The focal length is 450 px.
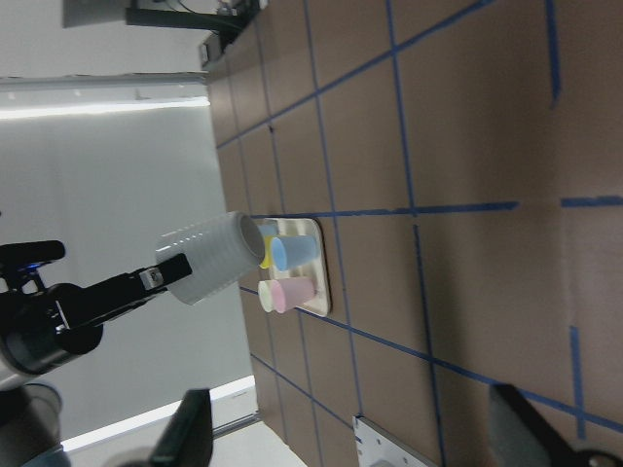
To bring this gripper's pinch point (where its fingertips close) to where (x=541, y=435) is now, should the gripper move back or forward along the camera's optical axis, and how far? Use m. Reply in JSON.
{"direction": "back", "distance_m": 0.048}

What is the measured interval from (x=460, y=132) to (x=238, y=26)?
864mm

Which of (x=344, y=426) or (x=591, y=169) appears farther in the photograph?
(x=344, y=426)

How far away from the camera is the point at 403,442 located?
83.1 cm

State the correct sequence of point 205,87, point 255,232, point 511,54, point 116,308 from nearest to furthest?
point 116,308, point 255,232, point 511,54, point 205,87

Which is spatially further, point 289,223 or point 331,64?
point 289,223

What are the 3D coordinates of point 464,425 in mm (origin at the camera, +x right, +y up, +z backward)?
(226, -288, -677)

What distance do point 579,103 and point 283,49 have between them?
66.5 centimetres

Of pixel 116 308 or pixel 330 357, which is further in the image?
pixel 330 357

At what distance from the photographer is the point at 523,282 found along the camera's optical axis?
539 mm

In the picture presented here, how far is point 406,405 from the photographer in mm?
801

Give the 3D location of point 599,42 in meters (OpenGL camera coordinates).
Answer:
(0.264, 0.177, -0.415)

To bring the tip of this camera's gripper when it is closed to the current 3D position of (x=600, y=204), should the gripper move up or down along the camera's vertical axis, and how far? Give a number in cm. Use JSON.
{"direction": "up", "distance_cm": 8.6}

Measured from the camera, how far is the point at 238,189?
4.514 ft

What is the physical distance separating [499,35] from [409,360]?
513mm

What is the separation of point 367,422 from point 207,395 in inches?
34.13

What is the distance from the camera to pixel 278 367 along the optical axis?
1.355 m

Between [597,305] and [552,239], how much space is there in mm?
81

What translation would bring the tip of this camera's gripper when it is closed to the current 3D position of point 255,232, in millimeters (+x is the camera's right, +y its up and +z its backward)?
(-62, 59, -230)

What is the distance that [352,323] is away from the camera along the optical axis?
0.914m

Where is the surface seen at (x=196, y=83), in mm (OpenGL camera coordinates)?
(-385, 494, -1487)

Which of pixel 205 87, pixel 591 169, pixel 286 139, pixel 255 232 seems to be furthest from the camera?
pixel 205 87

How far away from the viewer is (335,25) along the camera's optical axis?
775 millimetres

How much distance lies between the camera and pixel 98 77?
1.362 metres

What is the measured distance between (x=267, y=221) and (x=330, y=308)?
32.9 cm

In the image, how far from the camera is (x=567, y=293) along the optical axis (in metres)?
0.491

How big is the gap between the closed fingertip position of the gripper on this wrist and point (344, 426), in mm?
959
